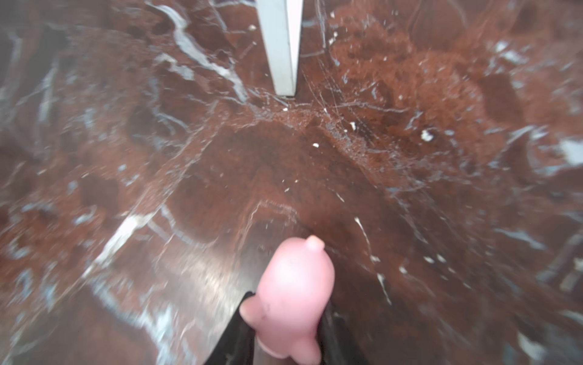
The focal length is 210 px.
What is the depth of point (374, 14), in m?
0.142
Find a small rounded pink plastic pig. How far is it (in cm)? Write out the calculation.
Position in the image: (282, 312)
Edges: (256, 291), (326, 303)
Apparent span = sqrt((326 - 256)^2 + (303 - 291)^2) = 71 px
Physical span ≈ 2.7 cm
Depth = focal length * physical span / apparent span = 210 * 2.7 / 71 = 8.0 cm
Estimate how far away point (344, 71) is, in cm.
13.7
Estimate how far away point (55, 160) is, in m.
0.150
